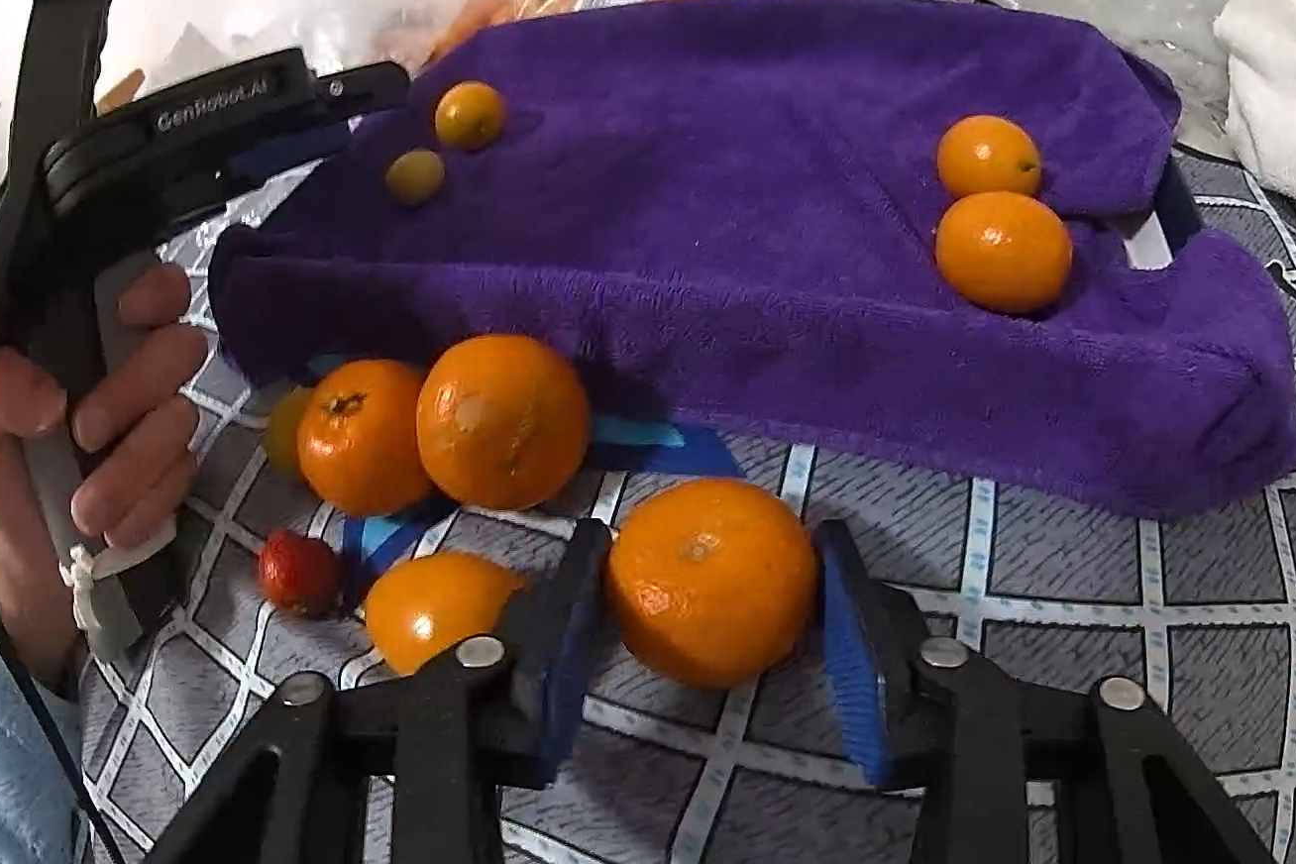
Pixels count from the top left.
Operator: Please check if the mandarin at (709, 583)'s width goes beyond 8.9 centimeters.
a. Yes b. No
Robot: b
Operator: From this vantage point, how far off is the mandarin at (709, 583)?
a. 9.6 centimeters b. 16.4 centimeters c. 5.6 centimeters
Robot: a
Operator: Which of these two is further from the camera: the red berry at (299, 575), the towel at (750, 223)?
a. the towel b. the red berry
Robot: a
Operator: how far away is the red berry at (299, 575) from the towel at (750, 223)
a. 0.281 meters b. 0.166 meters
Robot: b
